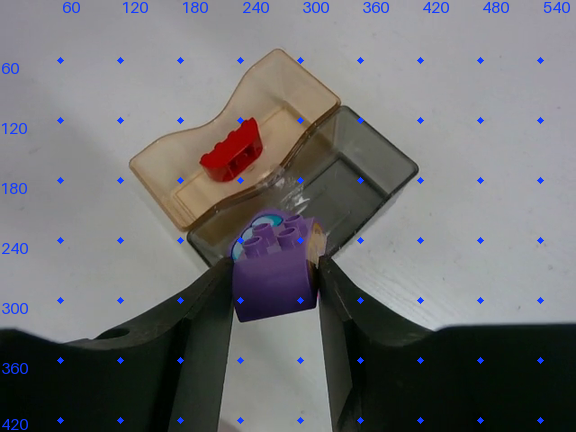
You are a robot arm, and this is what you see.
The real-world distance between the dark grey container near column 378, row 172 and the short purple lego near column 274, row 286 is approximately 20 centimeters.
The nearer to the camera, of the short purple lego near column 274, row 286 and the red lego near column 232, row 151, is the short purple lego.
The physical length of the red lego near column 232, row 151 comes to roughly 6 centimeters.
